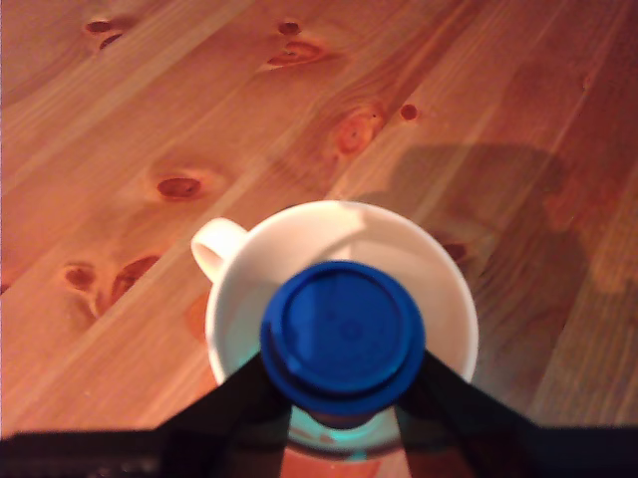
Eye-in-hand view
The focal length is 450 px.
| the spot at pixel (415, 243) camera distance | 15 cm |
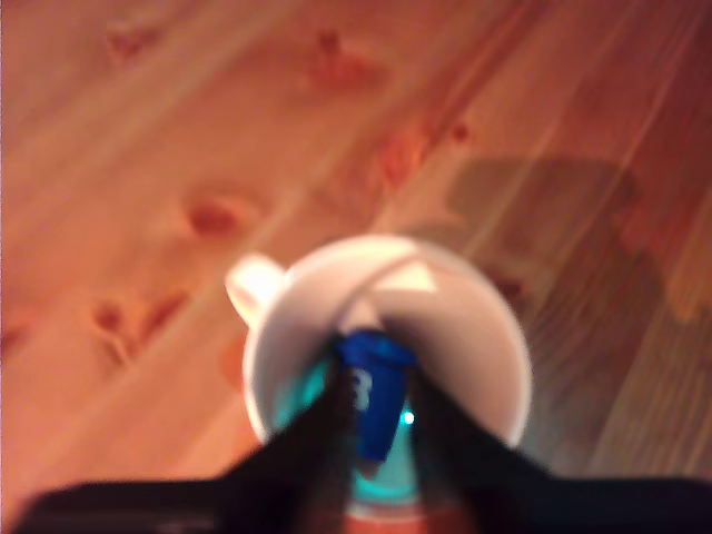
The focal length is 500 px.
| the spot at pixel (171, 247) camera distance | 25 cm |
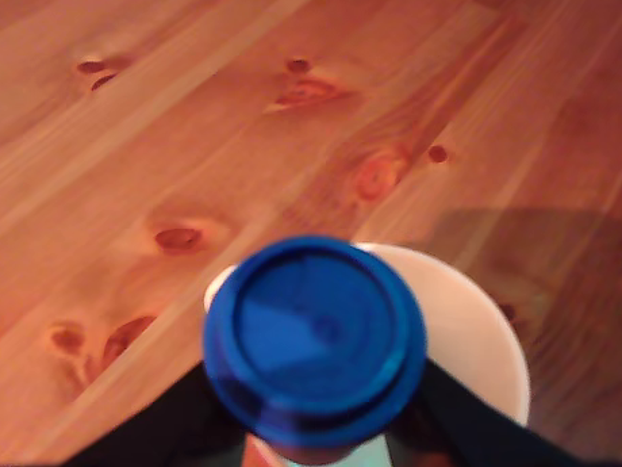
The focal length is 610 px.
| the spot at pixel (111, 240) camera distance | 30 cm |
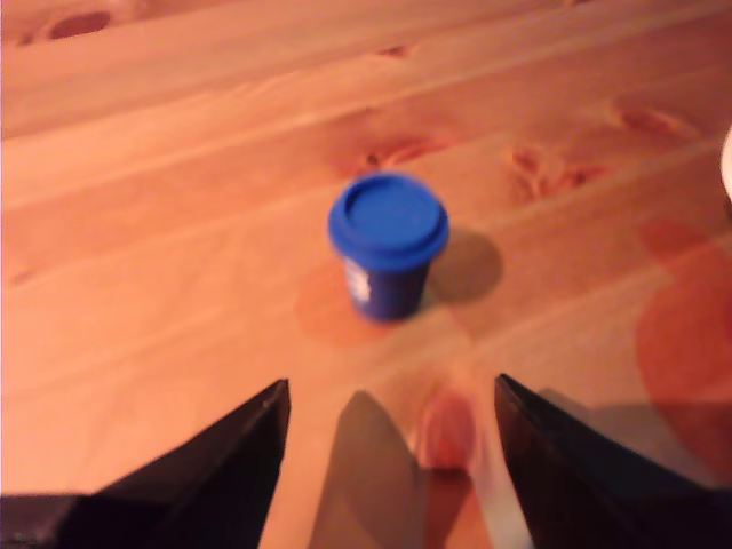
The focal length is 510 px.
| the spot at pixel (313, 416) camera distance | 16 cm |
